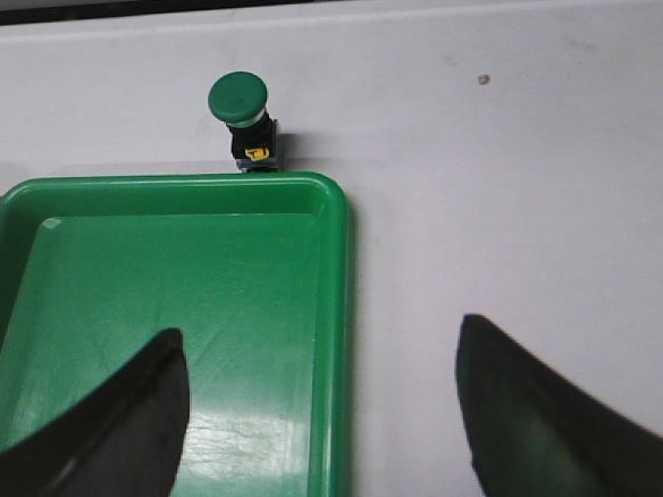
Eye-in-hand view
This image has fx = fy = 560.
The way the green tray at (98,263) must go, vertically in the frame, to land at the green button is up.
Moving the green tray at (98,263) over to the green button requires a horizontal shift in the frame to the right.
